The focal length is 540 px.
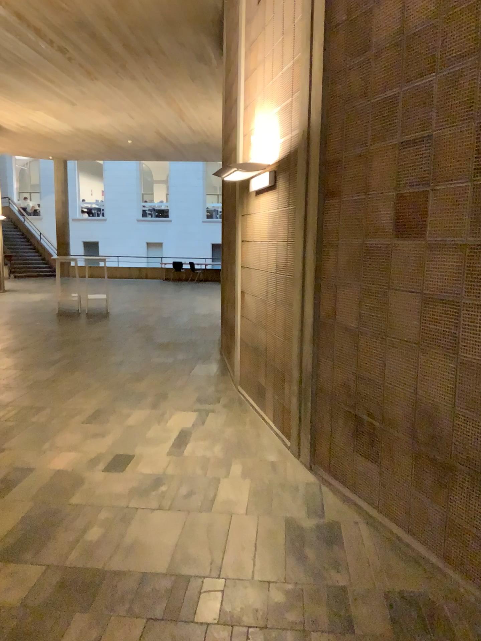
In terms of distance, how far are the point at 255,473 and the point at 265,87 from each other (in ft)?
9.23

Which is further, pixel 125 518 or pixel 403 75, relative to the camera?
pixel 125 518

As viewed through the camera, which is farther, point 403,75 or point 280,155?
point 280,155

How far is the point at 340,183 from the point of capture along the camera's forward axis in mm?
3225

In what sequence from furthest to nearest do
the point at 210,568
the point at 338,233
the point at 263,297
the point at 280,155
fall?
the point at 263,297 > the point at 280,155 > the point at 338,233 > the point at 210,568

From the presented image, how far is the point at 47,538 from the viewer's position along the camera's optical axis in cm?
278

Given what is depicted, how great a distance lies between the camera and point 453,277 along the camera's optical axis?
2.39 meters

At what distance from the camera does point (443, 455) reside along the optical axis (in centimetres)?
249

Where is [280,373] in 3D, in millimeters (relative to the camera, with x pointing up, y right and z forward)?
(-428, 307, 4199)

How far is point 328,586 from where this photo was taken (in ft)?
8.03

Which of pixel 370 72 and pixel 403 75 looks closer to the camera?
pixel 403 75

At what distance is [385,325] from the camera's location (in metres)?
2.86

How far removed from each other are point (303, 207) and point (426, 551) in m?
2.25

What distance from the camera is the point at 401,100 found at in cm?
268

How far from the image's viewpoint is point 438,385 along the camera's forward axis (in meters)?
2.51

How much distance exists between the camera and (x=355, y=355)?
10.3ft

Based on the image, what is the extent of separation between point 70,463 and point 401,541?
2.22 meters

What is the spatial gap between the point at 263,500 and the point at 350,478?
0.55m

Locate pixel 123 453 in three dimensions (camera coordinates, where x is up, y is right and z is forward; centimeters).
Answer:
(-98, -86, 388)

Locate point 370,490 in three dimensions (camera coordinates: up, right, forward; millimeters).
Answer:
(-979, 735, 3041)

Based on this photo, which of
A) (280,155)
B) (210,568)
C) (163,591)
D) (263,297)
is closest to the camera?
(163,591)

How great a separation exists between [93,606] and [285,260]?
2628 mm

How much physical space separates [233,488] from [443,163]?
225cm
